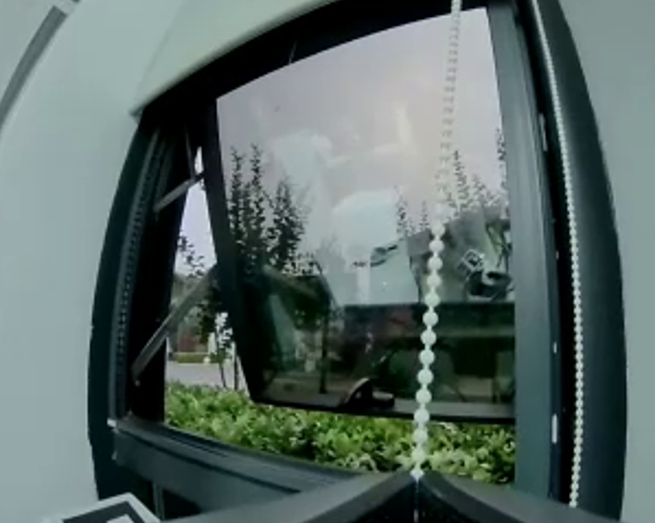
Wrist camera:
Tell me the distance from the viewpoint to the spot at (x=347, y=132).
597 millimeters
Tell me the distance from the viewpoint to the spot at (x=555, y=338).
225 millimeters
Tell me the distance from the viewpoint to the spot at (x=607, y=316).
174 millimeters
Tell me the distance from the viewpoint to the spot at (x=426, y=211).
540 millimeters
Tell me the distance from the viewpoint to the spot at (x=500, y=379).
505 millimeters
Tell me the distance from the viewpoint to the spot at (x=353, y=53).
579 millimeters
